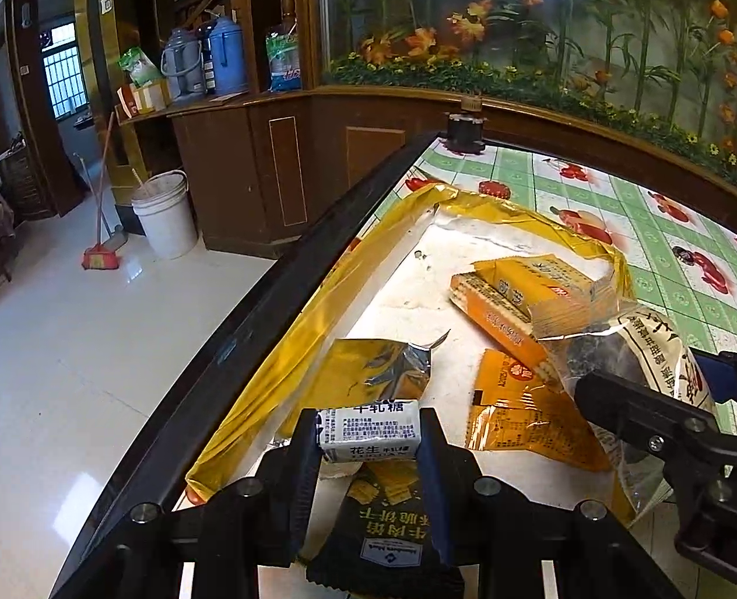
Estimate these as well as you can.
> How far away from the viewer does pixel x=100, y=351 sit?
~119.3 centimetres
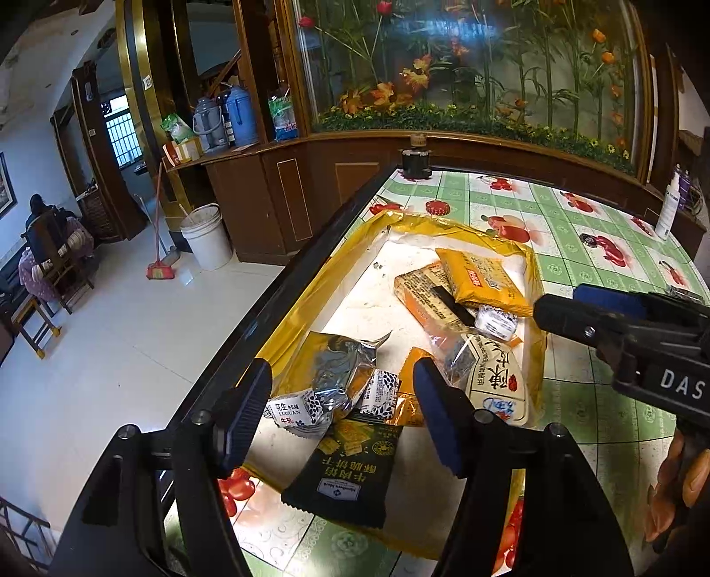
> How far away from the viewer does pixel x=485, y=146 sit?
~94.4 centimetres
